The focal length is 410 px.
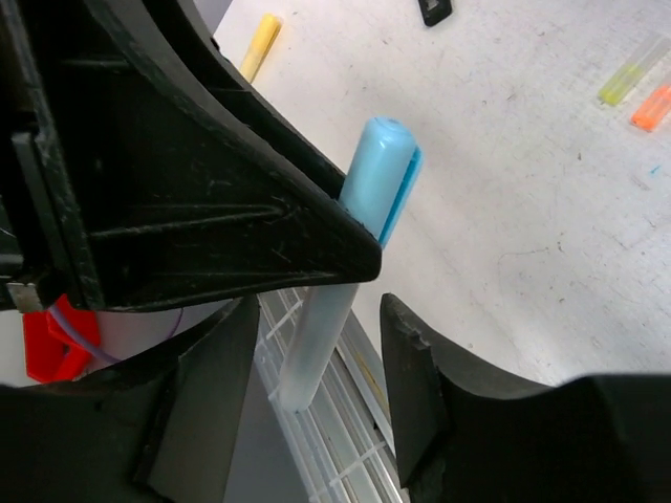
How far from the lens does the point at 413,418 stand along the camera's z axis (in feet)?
0.282

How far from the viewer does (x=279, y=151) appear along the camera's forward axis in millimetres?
136

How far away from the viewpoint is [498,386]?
7.0 centimetres

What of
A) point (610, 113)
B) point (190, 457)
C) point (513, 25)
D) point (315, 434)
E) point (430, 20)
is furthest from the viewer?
point (315, 434)

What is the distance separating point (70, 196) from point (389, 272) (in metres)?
0.266

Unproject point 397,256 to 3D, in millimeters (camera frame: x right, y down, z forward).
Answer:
(50, -1, 333)

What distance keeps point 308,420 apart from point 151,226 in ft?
1.035

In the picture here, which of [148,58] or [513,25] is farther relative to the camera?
[513,25]

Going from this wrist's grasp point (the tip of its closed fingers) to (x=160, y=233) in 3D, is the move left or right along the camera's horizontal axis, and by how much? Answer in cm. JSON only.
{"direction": "left", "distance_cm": 4.2}

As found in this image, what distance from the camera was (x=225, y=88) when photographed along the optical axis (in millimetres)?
128

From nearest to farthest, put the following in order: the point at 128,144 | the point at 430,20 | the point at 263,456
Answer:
the point at 128,144 → the point at 430,20 → the point at 263,456

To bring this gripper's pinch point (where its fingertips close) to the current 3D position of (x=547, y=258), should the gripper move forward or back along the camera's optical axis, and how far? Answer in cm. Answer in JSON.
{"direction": "forward", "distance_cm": 10.9}

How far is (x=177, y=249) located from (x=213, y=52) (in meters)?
0.062

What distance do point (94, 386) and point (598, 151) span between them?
282mm

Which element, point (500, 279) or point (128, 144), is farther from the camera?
point (500, 279)

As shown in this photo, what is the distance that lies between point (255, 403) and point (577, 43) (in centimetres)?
41.1

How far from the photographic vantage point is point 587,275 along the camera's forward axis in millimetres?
242

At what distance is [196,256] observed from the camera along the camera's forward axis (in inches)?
4.62

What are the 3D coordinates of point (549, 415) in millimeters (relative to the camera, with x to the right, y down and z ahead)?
(21, 15, 40)

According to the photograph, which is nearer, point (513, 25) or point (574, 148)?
point (574, 148)

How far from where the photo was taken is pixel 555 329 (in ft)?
0.818

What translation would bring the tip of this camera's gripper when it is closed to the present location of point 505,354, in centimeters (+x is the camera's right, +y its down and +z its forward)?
(11.7, 4.7, 11.8)

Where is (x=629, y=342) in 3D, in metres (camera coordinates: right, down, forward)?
(0.162, 0.047, 0.224)

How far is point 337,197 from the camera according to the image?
14.2cm

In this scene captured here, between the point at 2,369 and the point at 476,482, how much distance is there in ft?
2.987

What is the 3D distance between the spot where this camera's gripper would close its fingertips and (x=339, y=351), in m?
0.241

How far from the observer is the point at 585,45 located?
0.259m
